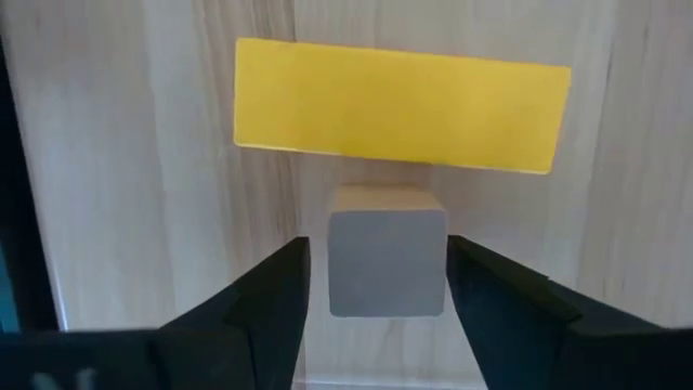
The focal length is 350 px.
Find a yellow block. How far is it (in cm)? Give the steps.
Pixel: (371, 103)
Edges: (235, 91), (560, 120)
Span in pixels = sqrt((560 - 235)**2 + (120 - 91)**2) = 326 px
Physical span ~ 8.3 cm
Distance from the camera = focal length * physical span / span in pixels = 350 * 8.3 / 326 = 8.9 cm
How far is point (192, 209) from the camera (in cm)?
11.4
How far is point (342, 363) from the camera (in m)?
0.123
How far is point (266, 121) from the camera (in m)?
0.090
